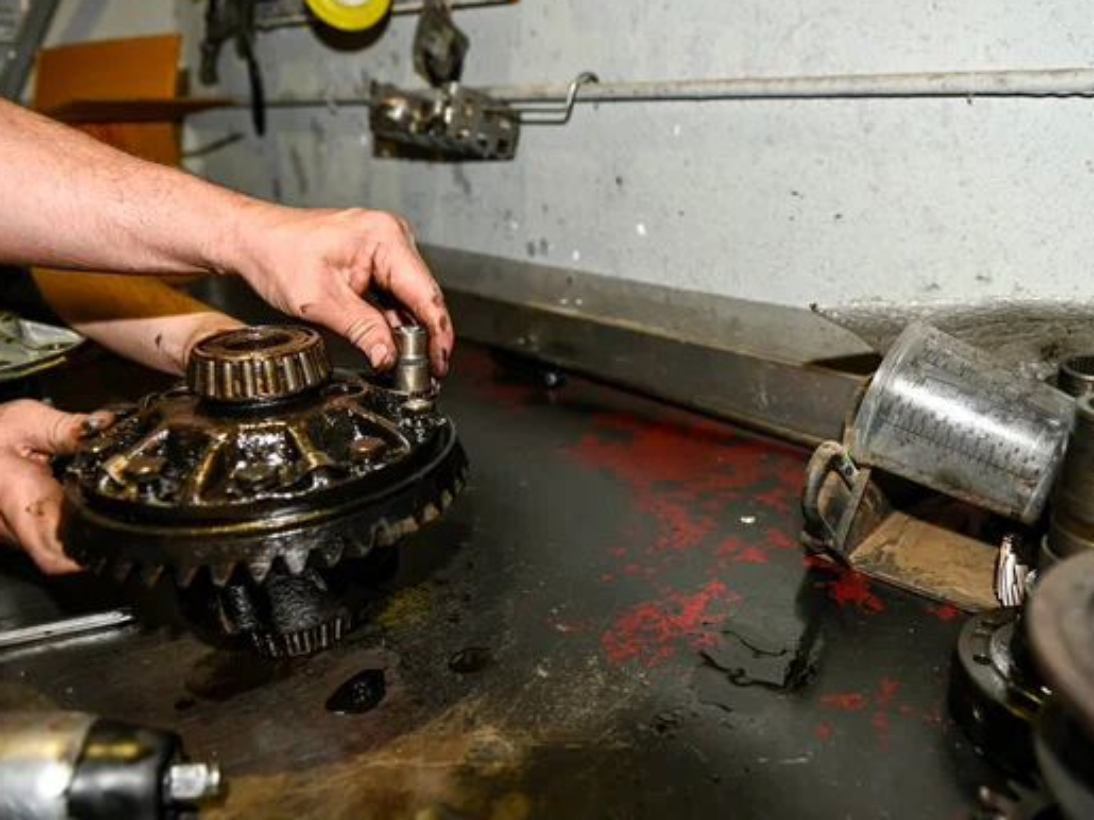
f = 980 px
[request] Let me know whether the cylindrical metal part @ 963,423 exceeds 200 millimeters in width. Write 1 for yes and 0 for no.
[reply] 0
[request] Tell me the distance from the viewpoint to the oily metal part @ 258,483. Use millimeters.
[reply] About 512 millimeters.
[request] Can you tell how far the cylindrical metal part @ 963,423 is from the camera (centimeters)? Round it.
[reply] About 61 centimeters.
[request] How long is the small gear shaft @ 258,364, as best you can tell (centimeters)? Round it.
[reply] About 8 centimeters.
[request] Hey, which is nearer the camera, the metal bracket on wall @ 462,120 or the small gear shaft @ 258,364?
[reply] The small gear shaft.
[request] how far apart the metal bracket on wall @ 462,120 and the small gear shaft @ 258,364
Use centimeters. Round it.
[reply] About 73 centimeters.
